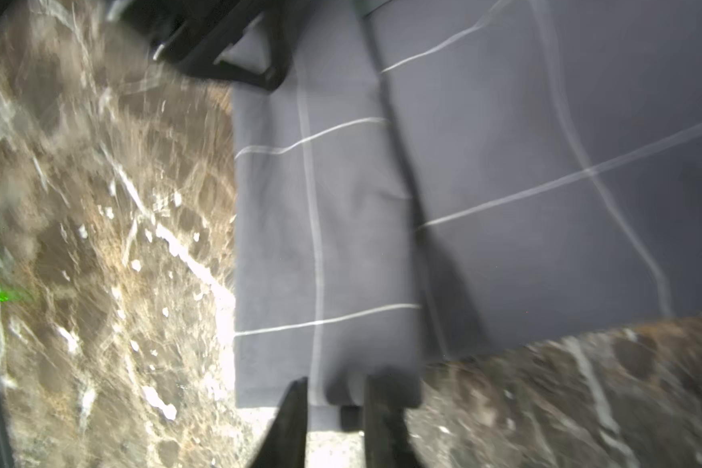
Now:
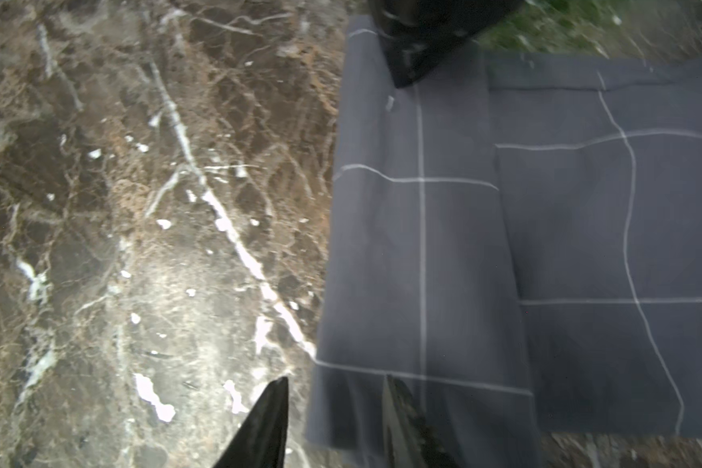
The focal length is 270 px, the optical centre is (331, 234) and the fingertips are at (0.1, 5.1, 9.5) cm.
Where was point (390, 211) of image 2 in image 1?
[281, 180]
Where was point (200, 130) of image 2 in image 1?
[142, 182]
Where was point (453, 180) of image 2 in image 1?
[332, 128]
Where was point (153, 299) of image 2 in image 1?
[143, 328]
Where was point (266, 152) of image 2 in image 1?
[191, 176]
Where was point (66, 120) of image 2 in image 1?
[63, 218]
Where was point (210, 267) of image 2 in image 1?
[174, 288]
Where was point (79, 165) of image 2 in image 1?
[77, 247]
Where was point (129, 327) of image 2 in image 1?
[133, 354]
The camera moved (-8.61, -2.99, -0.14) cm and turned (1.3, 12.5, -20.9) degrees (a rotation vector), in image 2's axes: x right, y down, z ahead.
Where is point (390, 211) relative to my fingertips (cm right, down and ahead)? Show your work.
Same point in image 1: (281, 180)
Lens distortion: small
With the camera's turn undone = (281, 180) rotated by (-1.3, -12.5, 20.9) degrees = (242, 157)
Parallax in x = 242 − 390 = -148 px
Pixels from centre = 242 − 331 = -89 px
Depth = (focal length × move right − pixels from centre × move ahead) / parallax = (270 × (-8.61) − (-89) × (-0.14)) / (-148) = (-2324.7 − 12.46) / (-148) = -2337.16 / (-148) = 15.8 cm
Right of the camera = (x − centre x) × depth / focal length = (390 − 331) × 15.8 / 270 = 3.5 cm
Down from the camera = (y − centre y) × depth / focal length = (211 − 234) × 15.8 / 270 = -1.3 cm
From the fingertips = (right, down, depth) − fingertips = (3.5, -1.3, 15.8) − (0.1, 5.1, 9.5) = (3.4, -6.4, 6.3) cm
Is that point where the fingertips would close? no
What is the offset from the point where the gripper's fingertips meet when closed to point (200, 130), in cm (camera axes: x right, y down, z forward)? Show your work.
Same point in image 1: (142, 182)
Lens distortion: small
With the camera's turn undone = (142, 182) rotated by (-1.3, -12.5, 20.9) degrees = (79, 91)
Parallax in x = 79 − 200 = -121 px
Pixels from centre = 79 − 331 = -252 px
Depth = (focal length × move right − pixels from centre × move ahead) / parallax = (270 × (-8.61) − (-252) × (-0.14)) / (-121) = (-2324.7 − 35.28) / (-121) = -2359.98 / (-121) = 19.5 cm
Right of the camera ≈ -9.5 cm
Down from the camera ≈ -7.0 cm
From the fingertips = (right, down, depth) − fingertips = (-9.5, -7.0, 19.5) − (0.1, 5.1, 9.5) = (-9.6, -12.1, 10.0) cm
Is that point where the fingertips would close? no
